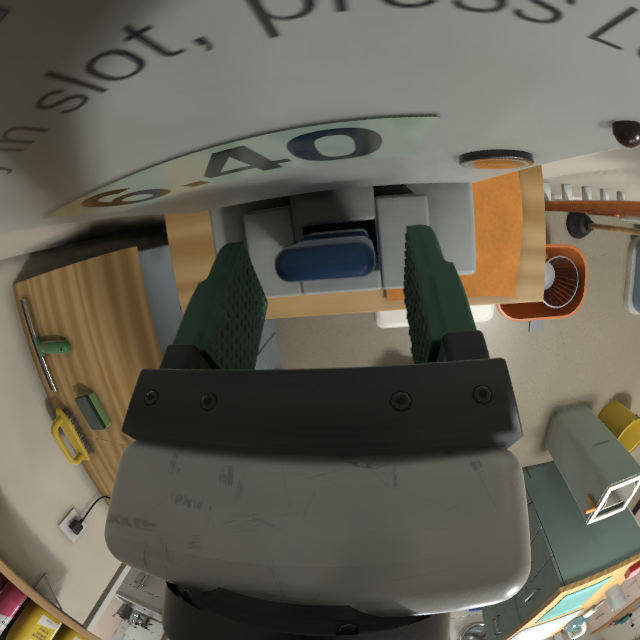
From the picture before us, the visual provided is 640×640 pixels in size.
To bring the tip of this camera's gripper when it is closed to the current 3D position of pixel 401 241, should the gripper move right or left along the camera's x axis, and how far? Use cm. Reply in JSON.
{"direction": "right", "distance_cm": 3.9}

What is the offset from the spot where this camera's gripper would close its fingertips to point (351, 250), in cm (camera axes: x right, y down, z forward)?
(0.8, -0.4, -1.6)

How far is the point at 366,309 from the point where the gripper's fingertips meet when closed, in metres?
0.258

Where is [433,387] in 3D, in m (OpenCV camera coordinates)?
(0.024, 0.014, 0.062)

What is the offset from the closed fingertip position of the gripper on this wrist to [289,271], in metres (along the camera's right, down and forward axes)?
(-0.015, 0.003, -0.011)

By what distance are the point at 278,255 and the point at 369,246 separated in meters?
0.035

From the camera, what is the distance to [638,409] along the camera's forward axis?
1235 millimetres

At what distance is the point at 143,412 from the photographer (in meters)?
0.069

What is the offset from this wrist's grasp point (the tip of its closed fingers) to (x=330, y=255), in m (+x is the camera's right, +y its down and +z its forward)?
(0.000, -0.002, -0.015)

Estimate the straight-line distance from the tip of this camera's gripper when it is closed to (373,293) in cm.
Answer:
25.3

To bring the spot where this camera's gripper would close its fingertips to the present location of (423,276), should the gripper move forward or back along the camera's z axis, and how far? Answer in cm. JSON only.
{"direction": "back", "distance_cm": 3.8}

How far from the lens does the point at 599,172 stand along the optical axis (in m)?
0.363

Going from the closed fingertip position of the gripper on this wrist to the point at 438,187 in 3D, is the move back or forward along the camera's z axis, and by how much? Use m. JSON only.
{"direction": "forward", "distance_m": 0.036}

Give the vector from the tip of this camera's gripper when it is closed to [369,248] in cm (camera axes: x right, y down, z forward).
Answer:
(1.5, -0.5, -1.5)

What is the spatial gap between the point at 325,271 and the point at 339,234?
0.046 m

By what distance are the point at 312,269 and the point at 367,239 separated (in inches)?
1.41

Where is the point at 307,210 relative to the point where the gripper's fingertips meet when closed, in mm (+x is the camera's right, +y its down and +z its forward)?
(-10, -36, 29)

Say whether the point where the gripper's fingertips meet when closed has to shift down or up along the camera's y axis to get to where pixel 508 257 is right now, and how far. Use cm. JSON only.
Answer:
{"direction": "up", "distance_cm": 5.4}

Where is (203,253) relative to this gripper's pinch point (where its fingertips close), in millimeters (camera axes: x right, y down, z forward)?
(-157, -66, 259)

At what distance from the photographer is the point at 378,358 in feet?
4.504
